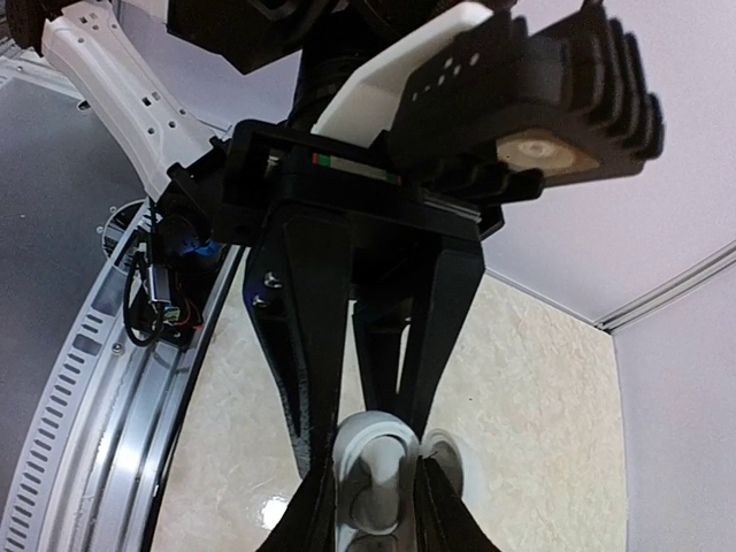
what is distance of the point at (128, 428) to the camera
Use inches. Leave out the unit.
11.3
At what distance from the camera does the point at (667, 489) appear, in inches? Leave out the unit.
18.2
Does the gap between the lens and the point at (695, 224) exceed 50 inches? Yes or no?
no
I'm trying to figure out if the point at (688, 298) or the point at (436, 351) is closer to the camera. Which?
point at (436, 351)
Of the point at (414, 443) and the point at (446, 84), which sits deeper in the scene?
point at (414, 443)
